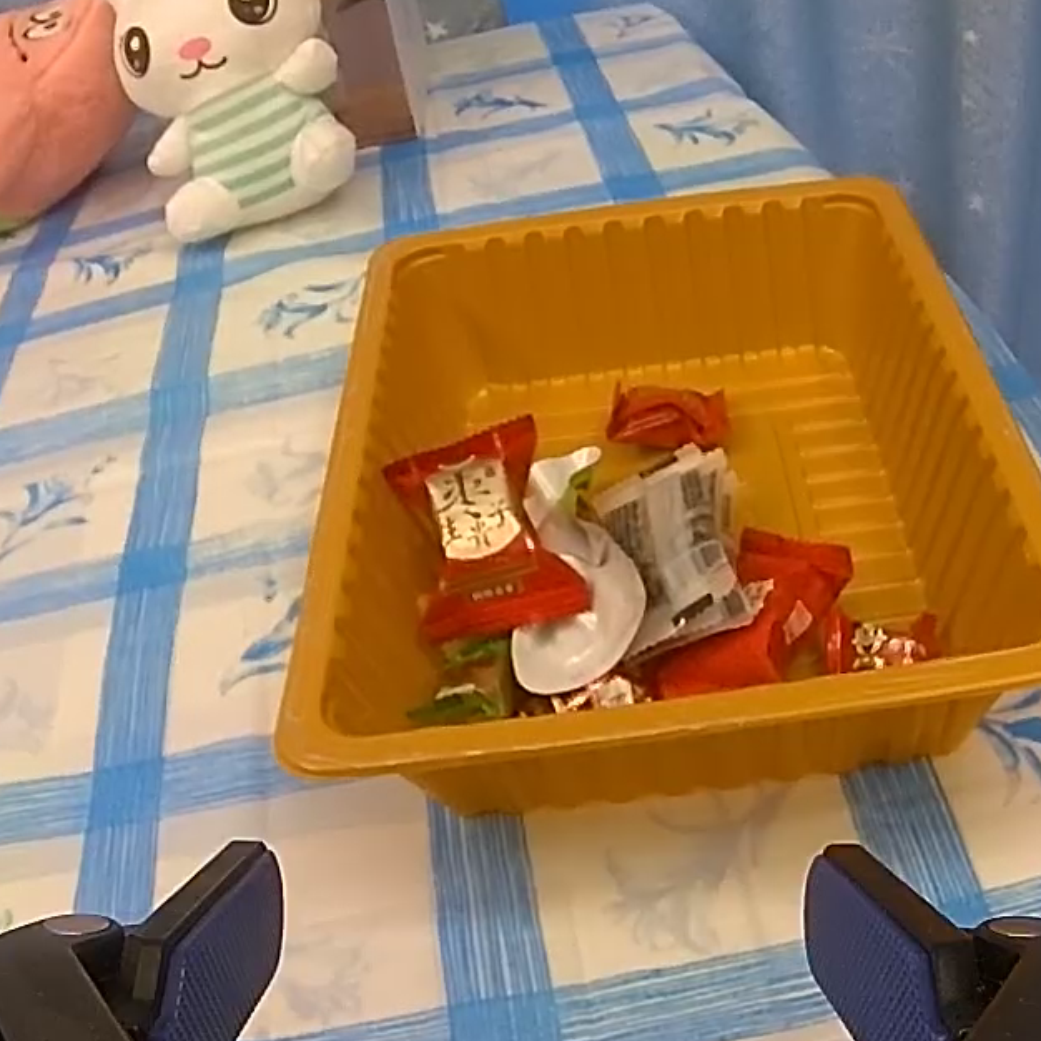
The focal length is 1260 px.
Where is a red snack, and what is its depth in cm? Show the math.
Location: (496, 579)
Edge pixels: (454, 443), (510, 628)
Apparent size = sqrt((510 - 454)^2 + (628 - 443)^2) = 193 px
Actual size ≈ 6.3 cm
Distance from the camera = focal length * actual size / apparent size = 1260 * 6.3 / 193 = 41.1 cm
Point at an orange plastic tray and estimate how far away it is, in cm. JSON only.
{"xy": [800, 301], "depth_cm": 50.5}
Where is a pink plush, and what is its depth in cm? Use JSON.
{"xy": [25, 107], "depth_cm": 69.1}
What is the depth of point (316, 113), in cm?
64.2
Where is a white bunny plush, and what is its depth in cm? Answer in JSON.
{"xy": [218, 45], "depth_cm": 61.2}
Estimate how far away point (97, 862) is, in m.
0.381
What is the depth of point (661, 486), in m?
0.423
